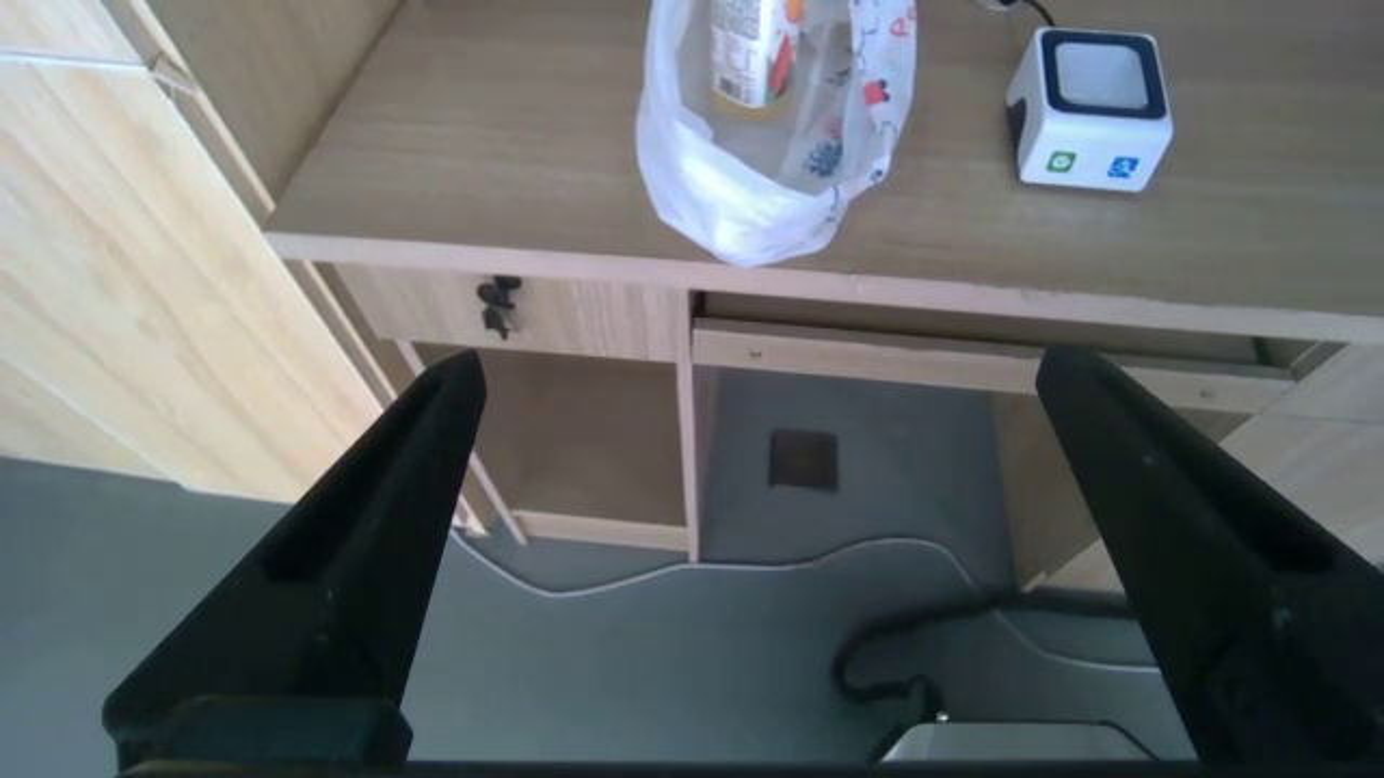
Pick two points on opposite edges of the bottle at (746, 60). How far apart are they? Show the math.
Real span ≈ 6.9 cm
Edges: (712, 60), (796, 60)
Span in pixels = 796 - 712 = 84 px
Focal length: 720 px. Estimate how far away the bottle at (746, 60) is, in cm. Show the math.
Depth = focal length × real span / span in pixels = 720 × 6.9 / 84 = 59.1 cm
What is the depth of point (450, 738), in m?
1.018
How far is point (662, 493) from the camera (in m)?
1.095
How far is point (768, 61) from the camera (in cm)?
56.9
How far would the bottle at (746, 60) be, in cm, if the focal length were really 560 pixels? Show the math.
Depth = focal length × real span / span in pixels = 560 × 6.9 / 84 = 46.0 cm
